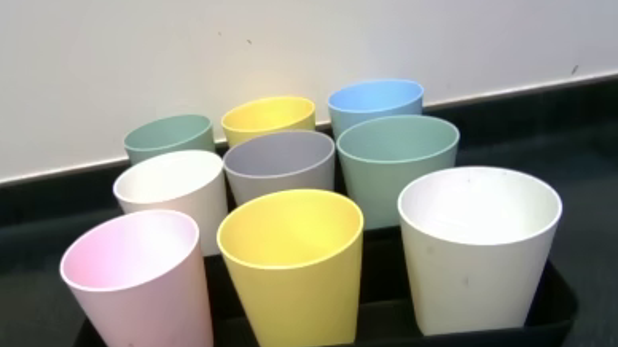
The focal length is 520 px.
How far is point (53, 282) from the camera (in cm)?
41.9
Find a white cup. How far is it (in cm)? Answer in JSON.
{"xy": [480, 250], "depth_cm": 22.6}
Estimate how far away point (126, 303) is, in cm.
25.0
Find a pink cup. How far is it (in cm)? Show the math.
Pixel: (139, 288)
Opposite edges: (76, 299), (205, 280)
Size in the image = √((205 − 76)² + (299 − 280)²) = 130 px
True size ≈ 6.8 cm
Depth = focal length × true size ÷ size in the image = 520 × 6.8 ÷ 130 = 27.2 cm
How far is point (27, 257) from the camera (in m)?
0.457
